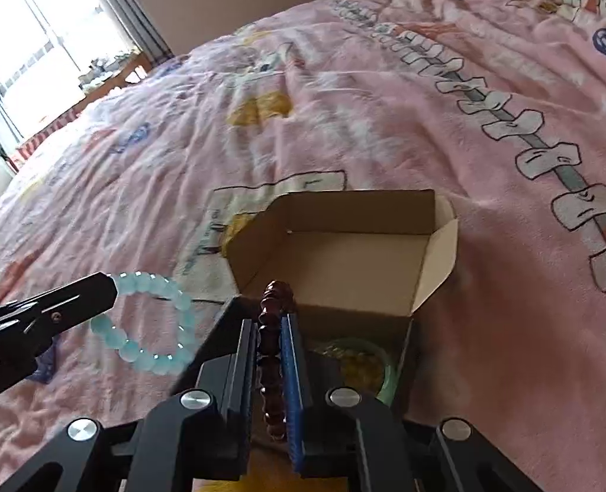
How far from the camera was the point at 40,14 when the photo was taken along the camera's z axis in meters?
1.84

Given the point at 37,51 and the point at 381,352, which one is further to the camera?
the point at 37,51

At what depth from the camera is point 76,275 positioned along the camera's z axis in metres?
0.46

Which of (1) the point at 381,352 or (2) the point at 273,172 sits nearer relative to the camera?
(1) the point at 381,352

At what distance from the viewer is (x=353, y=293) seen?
267mm

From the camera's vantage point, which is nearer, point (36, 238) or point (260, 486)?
point (260, 486)

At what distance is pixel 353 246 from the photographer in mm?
317

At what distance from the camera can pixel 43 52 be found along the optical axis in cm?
208.0

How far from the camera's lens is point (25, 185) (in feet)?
3.07

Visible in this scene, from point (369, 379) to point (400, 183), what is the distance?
19.8 centimetres

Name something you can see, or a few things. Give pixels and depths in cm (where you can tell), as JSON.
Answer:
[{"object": "box", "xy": [350, 255], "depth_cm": 30.8}, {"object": "dark red bead bracelet", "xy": [273, 355]}, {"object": "blue bracelet", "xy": [149, 320]}, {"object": "window", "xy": [42, 24]}, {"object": "green bangle", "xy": [356, 367]}]

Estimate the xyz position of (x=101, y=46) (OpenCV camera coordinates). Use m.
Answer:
(-1.516, -1.549, 2.177)

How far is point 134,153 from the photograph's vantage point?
28.09 inches

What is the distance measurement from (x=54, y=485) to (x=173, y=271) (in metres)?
0.35

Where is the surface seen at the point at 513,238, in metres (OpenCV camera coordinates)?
(0.173, -0.005, 0.262)

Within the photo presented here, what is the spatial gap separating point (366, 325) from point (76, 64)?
307.6 centimetres

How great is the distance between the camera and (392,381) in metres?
0.22

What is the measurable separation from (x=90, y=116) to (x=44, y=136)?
112.3 cm
